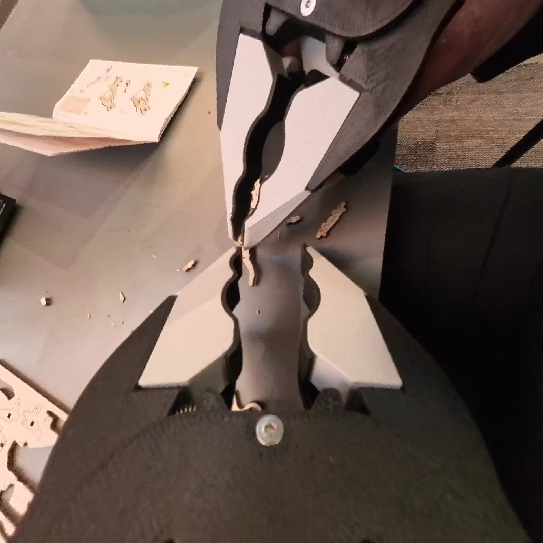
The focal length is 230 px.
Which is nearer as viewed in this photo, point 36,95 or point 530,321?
point 530,321

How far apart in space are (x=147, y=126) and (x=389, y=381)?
27.8 centimetres

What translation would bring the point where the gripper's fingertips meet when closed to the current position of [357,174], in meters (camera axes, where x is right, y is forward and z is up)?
(0.064, 0.019, 0.057)

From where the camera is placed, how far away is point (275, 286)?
16.3 cm

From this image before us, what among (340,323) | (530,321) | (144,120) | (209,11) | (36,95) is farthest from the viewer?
(36,95)

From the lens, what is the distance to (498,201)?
17.5cm

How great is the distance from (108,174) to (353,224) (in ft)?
0.774

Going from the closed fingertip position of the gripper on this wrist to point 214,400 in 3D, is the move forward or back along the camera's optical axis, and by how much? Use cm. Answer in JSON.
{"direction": "back", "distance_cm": 9.4}

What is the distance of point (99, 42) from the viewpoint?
0.282m

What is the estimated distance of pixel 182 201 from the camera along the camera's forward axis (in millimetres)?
198

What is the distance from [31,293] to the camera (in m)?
0.207

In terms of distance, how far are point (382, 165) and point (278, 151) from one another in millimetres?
81

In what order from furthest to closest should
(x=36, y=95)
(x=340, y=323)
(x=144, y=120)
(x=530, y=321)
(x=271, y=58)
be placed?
(x=36, y=95) > (x=144, y=120) > (x=530, y=321) > (x=271, y=58) > (x=340, y=323)

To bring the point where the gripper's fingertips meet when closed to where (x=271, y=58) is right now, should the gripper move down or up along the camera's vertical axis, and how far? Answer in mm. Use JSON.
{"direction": "up", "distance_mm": 79}

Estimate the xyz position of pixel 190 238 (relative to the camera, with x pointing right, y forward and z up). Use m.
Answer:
(-0.067, 0.187, 0.027)

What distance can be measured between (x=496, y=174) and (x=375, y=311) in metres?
0.206

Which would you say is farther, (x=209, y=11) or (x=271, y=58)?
(x=209, y=11)

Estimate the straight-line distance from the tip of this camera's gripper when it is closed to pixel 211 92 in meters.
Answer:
0.184

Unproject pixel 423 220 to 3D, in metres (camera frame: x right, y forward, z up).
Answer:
(0.122, 0.183, 0.041)

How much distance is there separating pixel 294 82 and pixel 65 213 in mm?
243

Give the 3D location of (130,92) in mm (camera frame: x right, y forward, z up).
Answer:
(-148, 240, 188)

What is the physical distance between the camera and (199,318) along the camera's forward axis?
82 millimetres

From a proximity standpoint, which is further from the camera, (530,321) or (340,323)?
(530,321)

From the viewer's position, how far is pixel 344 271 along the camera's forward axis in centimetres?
15.5

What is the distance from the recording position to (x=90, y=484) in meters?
0.042

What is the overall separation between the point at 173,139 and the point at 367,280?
0.216m

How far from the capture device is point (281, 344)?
152mm
